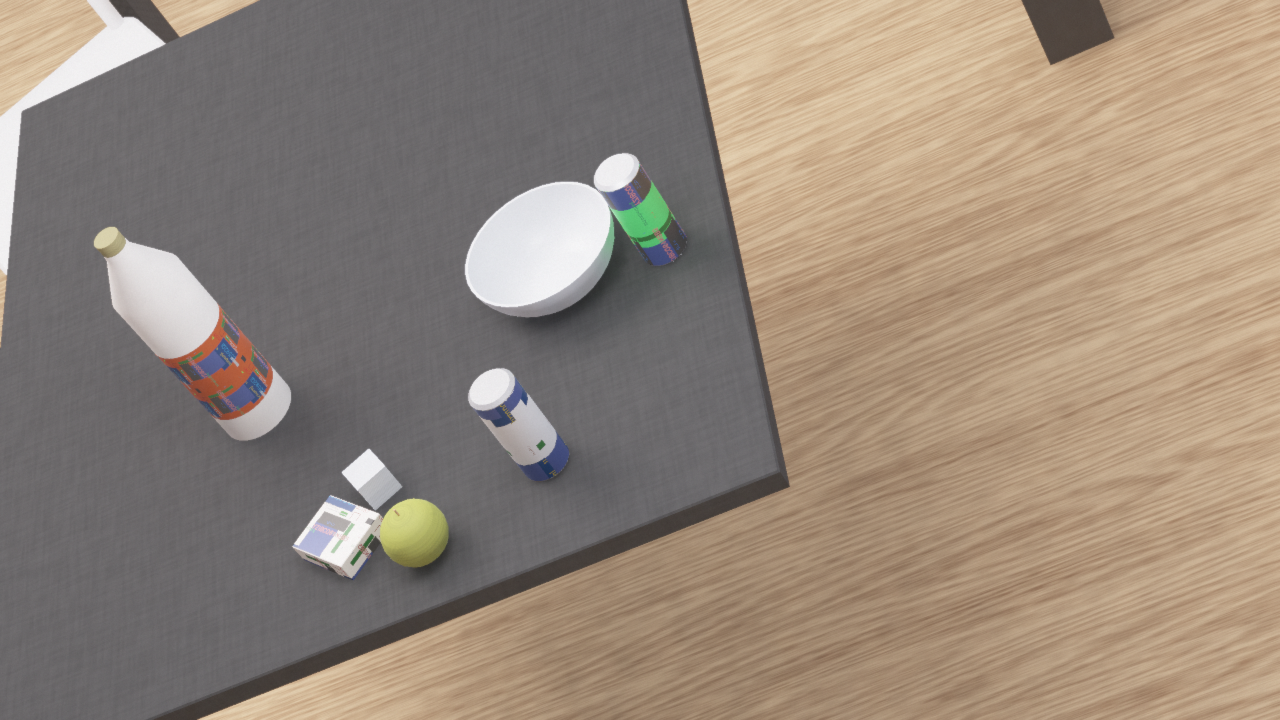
Q: Is it more than 7 m from the camera to the bottle at (193, 337)? Reply YES or NO.
A: NO
Q: Guess how far the can at (518, 424) is from the lens. Answer in meters. Roughly is fine.
A: 2.5
Q: Tell me how far into the scene the bowl at (542, 250) sits, measured from the camera. Answer in meters. Roughly is fine.
A: 2.8
Q: What is the Euclidean distance between the bowl at (542, 250) and the can at (518, 424) (meters)? Roughly is fine.
A: 0.3
Q: how far the surface at (1067, 540) from the surface at (242, 407)
Answer in meters. Roughly is fine.
A: 1.1
Q: Where along the depth axis is the cube at (372, 479), counting from the camera (meters)? Roughly is fine.
A: 2.7
